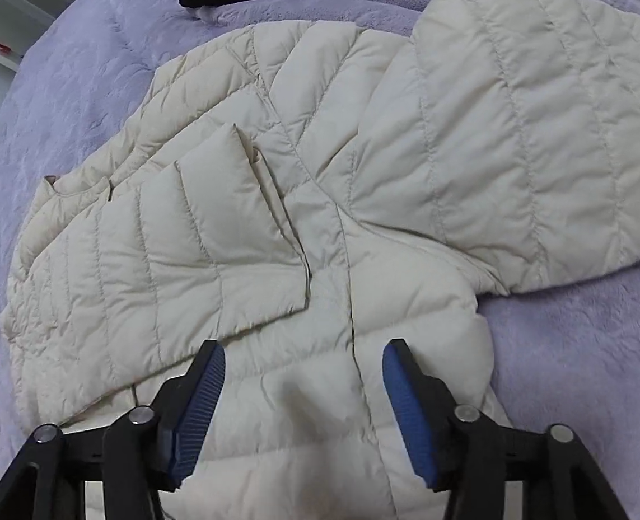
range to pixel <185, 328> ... 162 mm.
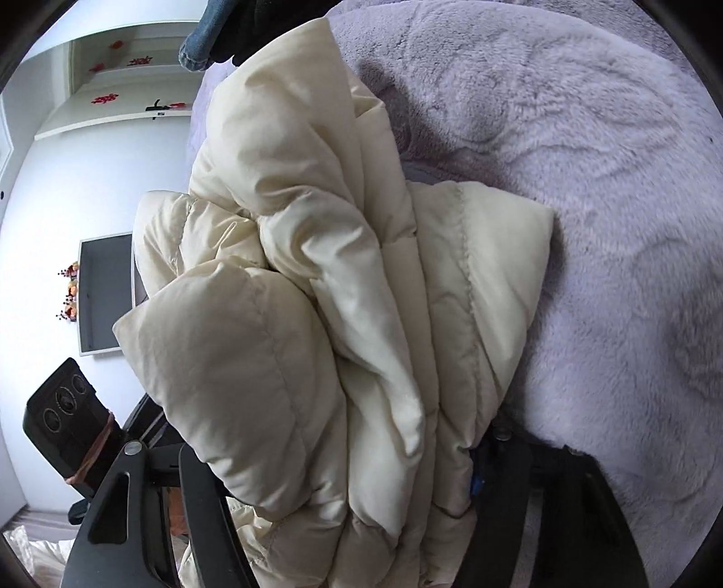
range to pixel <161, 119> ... 1492 mm.
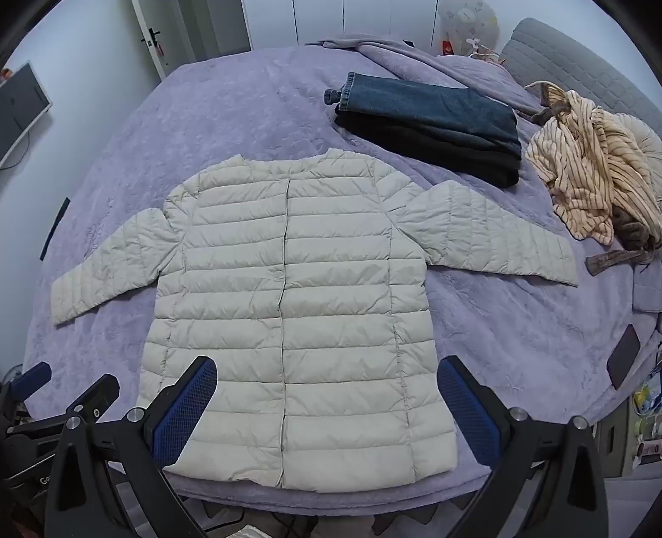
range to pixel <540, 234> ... 410 mm.
